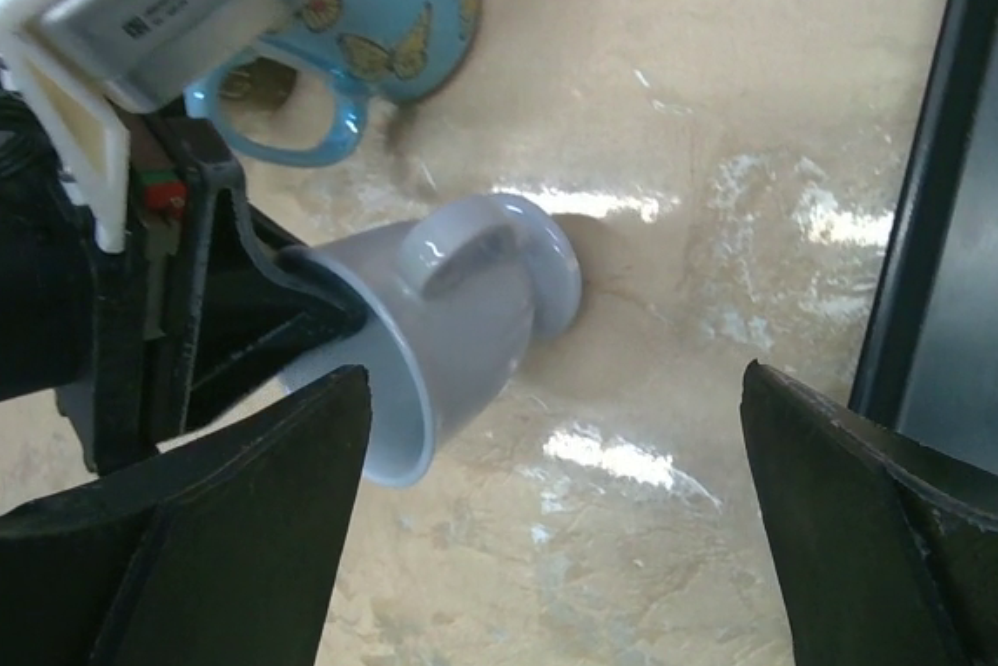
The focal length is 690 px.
**Question:** In the left-right direction, how far is the pale grey mug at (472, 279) from the fingers? A rough figure will do. Tell me briefly.
**Answer:** Approximately 3 cm to the left.

**Question:** What's the remaining forward stroke to the pale grey mug? A rough figure will do. Tell me briefly.
**Answer:** Roughly 7 cm.

